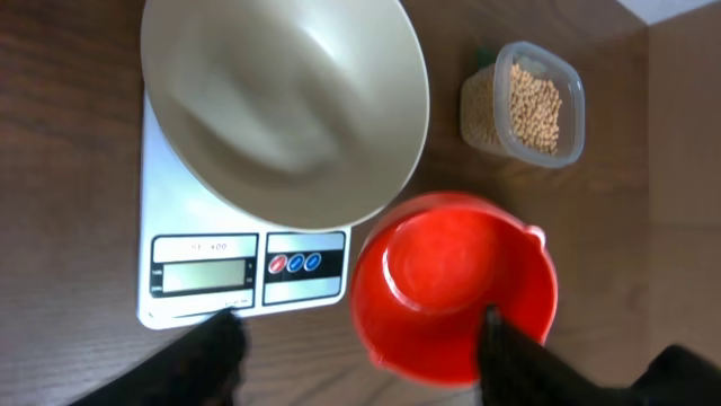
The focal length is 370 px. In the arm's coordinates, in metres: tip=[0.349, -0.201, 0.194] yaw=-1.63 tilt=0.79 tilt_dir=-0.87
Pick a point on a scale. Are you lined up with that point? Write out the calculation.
Scale: at (223, 259)
Where the gripper would land if lowered straight down: (200, 265)
Gap right in the image ≈ 0.015 m
Gap up in the image ≈ 0.003 m
Image right, in the arm's axes = (cos(yaw), sin(yaw)) = (cos(-1.63), sin(-1.63)) = (-0.059, -0.998)
Image up, in the arm's axes = (-sin(yaw), cos(yaw)) = (0.998, -0.059)
Move = gap right × image right + gap up × image up = 0.015 × (-0.059, -0.998) + 0.003 × (0.998, -0.059) = (0.002, -0.015) m
Goal = tip + move = (0.349, -0.201) + (0.002, -0.015) = (0.351, -0.216) m
Length of the move = √(0.002² + (-0.015)²) = 0.015 m
Lined up (within 0.02 m)? 0.015 < 0.02, so yes
